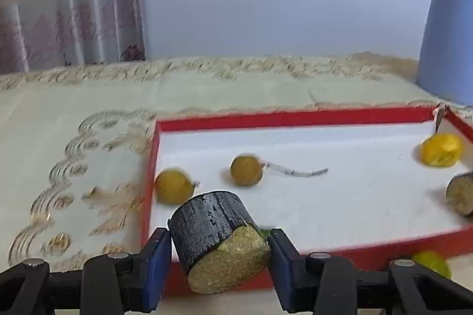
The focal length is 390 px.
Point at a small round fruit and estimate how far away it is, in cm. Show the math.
Location: (174, 189)
Endpoints: (158, 201), (186, 174)
Size in pixels = sqrt((186 - 158)^2 + (201 - 174)^2) = 39 px
Real size: about 3.0 cm
Distance = focal length * real size / size in pixels = 390 * 3.0 / 39 = 30.0 cm
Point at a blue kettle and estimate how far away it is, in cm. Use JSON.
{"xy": [467, 58], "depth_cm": 48.5}
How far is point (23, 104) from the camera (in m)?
0.513
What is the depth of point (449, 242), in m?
0.219
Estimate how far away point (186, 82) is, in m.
0.567
